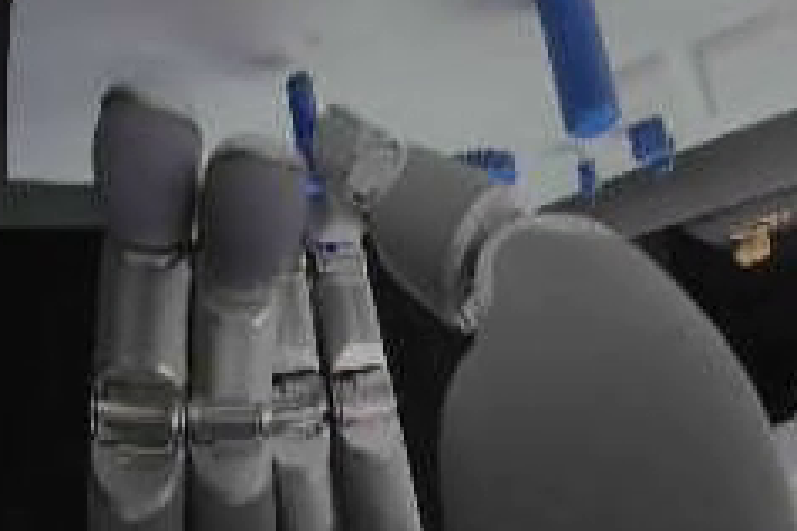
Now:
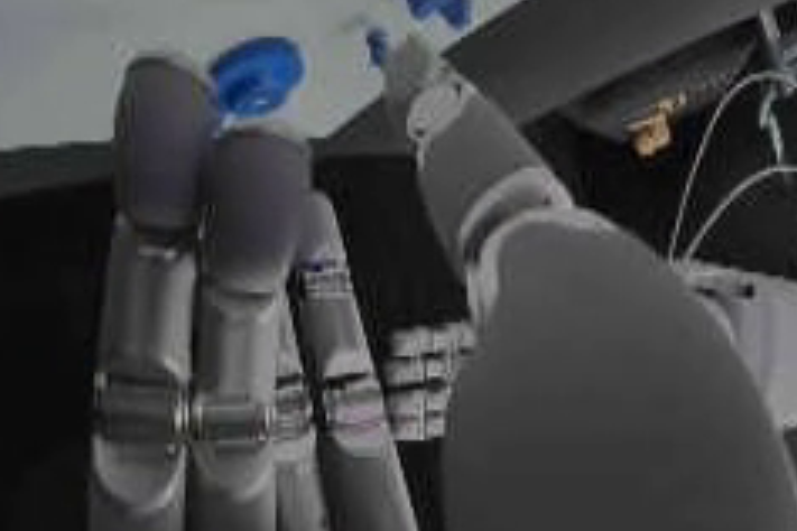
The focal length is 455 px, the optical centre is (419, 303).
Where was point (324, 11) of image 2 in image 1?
[553, 135]
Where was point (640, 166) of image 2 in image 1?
[735, 275]
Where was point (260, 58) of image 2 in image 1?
[491, 169]
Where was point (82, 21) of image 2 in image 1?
[359, 106]
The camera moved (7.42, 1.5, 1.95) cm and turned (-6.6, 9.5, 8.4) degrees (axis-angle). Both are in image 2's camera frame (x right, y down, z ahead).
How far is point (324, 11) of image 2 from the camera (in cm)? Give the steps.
In image 1: (553, 135)
Lens distortion: too large to triangulate
Estimated depth ≈ 22.9 cm
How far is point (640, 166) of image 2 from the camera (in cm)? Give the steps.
In image 1: (735, 275)
Lens distortion: too large to triangulate
Estimated depth ≈ 267.9 cm
